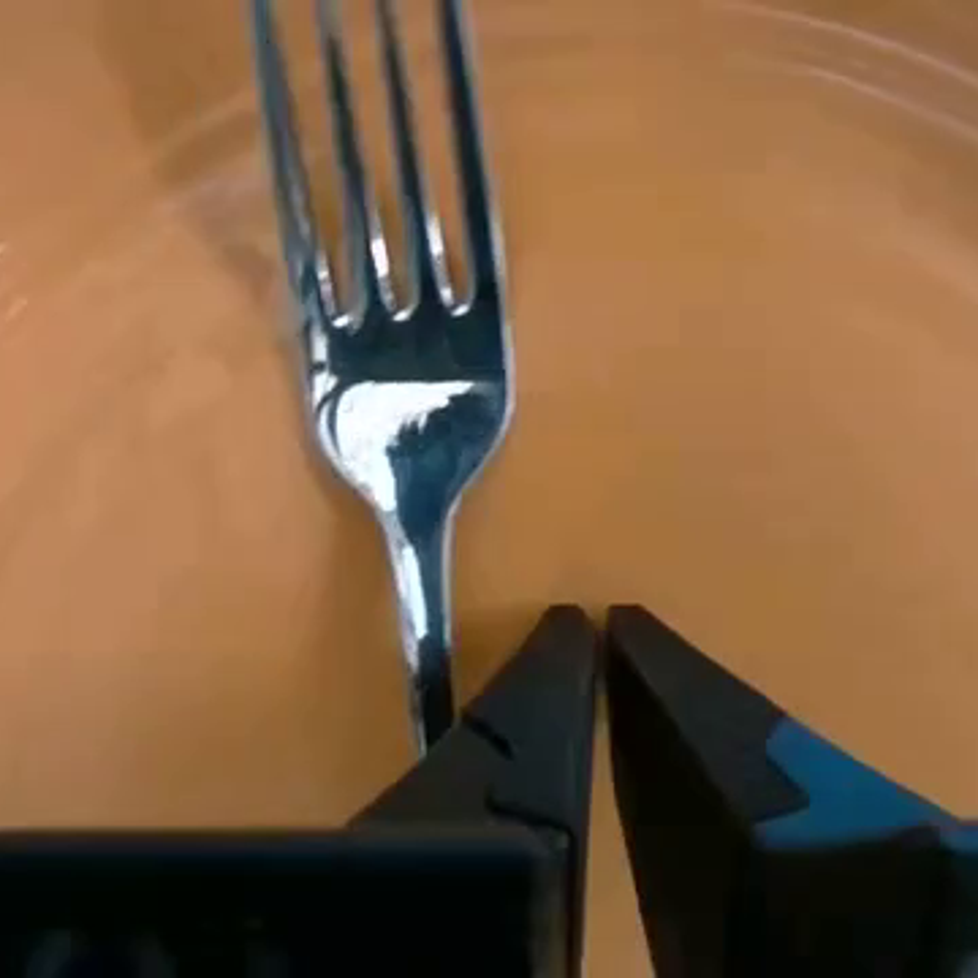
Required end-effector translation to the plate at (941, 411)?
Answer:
right by 35 mm, up by 30 mm and back by 2 mm
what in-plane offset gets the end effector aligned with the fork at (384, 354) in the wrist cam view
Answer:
left by 25 mm and up by 37 mm
